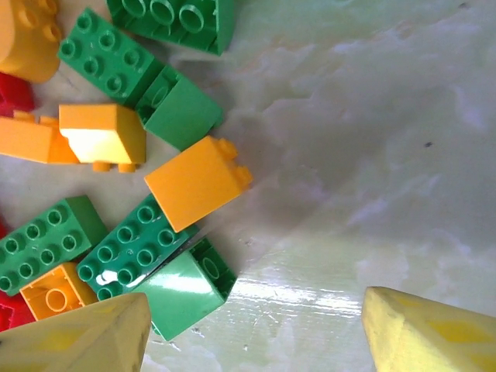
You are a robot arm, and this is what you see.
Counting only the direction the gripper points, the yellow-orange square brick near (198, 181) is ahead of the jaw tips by 6 centimeters.
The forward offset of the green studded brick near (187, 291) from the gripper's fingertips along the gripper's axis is 4 centimeters.
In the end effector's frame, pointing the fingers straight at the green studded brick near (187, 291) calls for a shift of 3 centimeters to the left and 4 centimeters down.
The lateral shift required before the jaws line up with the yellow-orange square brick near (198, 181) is 3 centimeters to the left.
